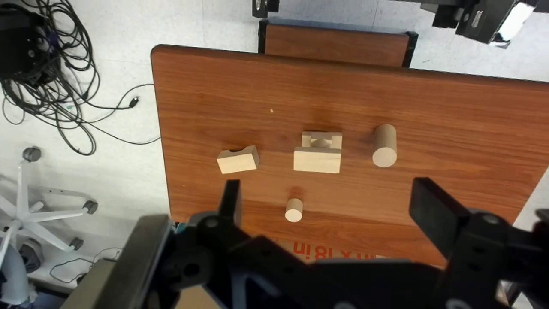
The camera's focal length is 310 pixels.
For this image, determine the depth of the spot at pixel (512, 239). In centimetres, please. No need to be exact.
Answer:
11 centimetres
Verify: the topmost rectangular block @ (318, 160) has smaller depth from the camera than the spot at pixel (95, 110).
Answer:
yes
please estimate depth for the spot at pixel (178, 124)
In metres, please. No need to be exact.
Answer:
0.53 metres
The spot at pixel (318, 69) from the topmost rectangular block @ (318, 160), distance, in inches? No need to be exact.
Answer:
5 inches
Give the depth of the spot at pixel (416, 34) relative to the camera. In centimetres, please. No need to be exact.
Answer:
106 centimetres
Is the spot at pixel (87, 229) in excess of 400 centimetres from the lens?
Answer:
no
